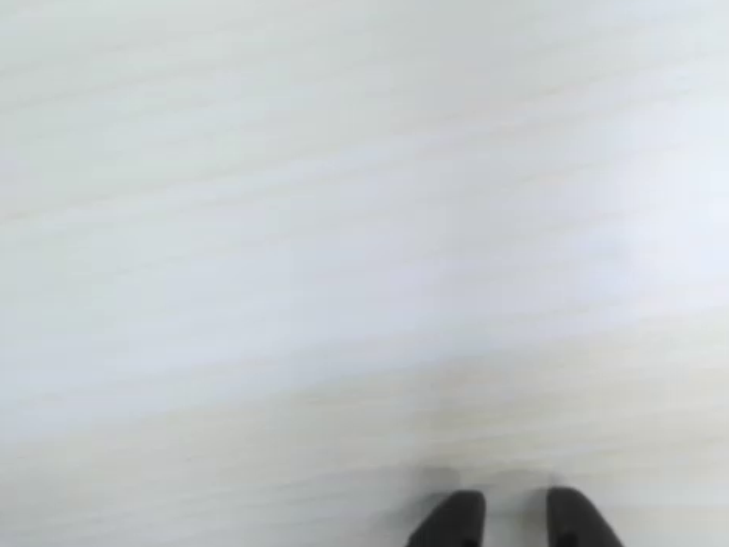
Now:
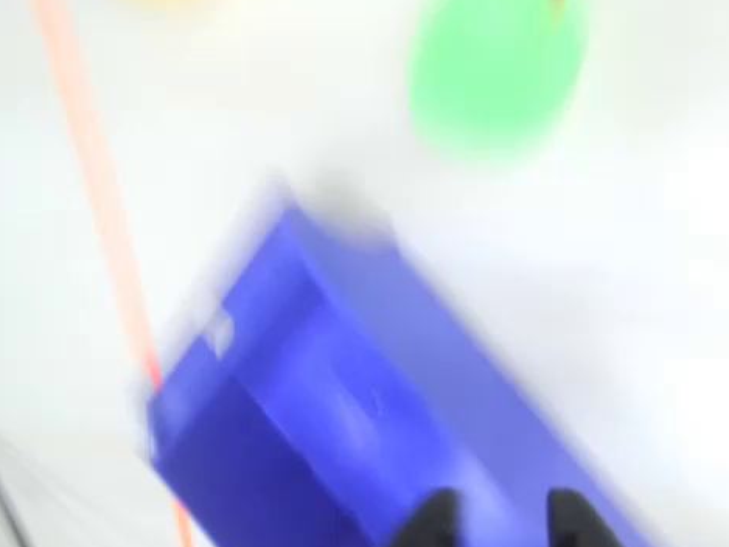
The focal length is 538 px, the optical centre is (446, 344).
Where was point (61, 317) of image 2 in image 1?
out of view
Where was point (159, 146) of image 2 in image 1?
out of view
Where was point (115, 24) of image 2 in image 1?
out of view
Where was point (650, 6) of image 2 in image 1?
out of view
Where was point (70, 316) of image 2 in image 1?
out of view
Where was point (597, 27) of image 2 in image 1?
out of view
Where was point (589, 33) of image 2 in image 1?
out of view
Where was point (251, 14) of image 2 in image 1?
out of view
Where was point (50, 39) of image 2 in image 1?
out of view
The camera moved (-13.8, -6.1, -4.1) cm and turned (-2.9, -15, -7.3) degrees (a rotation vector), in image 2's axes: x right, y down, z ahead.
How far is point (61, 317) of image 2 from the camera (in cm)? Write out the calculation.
Same point in image 1: out of view, so can't triangulate
Estimated depth ≈ 31.8 cm
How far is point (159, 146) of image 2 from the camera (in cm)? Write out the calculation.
Same point in image 1: out of view, so can't triangulate
Estimated depth ≈ 28.2 cm
